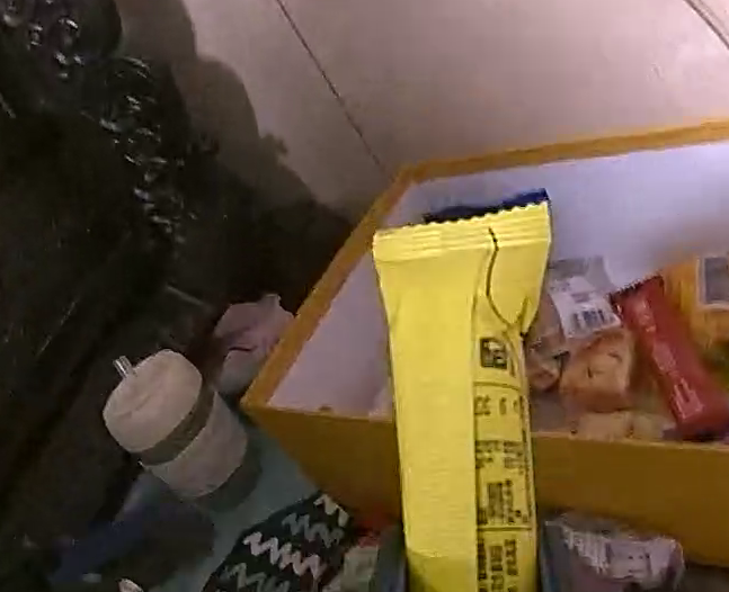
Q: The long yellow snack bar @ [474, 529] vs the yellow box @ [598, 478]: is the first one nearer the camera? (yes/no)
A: yes
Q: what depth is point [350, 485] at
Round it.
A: 16 inches
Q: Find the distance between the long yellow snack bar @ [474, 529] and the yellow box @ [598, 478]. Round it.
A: 7 inches
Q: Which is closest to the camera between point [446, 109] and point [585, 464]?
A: point [585, 464]
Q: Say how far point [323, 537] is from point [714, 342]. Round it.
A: 11 inches
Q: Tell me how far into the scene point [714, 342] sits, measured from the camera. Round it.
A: 14 inches
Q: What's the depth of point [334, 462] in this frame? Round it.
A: 15 inches
